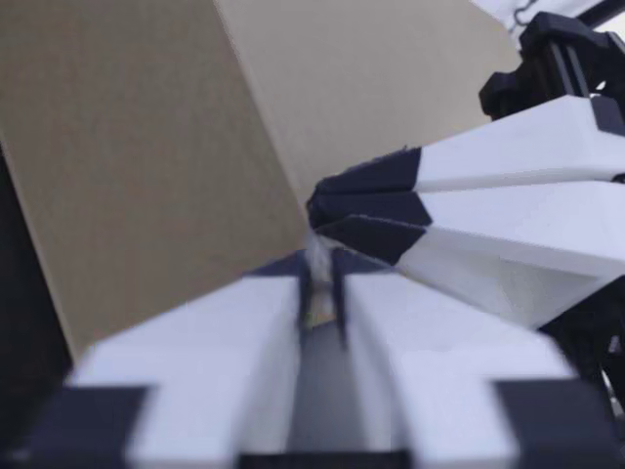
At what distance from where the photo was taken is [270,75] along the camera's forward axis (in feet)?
0.624

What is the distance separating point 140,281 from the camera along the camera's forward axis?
20.7cm

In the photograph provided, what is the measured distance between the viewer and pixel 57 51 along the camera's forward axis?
225mm

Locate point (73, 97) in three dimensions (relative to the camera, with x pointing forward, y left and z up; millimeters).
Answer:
(221, 92, 48)

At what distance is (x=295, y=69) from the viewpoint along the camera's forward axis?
205mm

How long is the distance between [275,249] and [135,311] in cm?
6.4

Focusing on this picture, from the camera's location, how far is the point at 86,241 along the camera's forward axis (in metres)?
0.221

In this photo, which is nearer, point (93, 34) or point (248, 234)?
point (248, 234)

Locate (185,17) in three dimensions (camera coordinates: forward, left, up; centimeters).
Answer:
(19.0, 4.5, 6.5)

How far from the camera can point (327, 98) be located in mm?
214

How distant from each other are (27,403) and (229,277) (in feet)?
0.282

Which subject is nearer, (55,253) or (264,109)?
(264,109)

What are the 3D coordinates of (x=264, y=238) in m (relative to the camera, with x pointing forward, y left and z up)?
(0.177, 0.019, -0.002)

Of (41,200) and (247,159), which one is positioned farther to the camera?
(41,200)

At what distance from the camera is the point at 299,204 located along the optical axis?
0.562ft

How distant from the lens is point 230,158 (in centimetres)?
18.3

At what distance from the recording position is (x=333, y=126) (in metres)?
0.209

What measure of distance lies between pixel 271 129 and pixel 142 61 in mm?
56

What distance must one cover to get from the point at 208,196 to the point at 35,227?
91mm

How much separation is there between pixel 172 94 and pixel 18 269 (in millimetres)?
92

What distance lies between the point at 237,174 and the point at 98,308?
8.0 centimetres
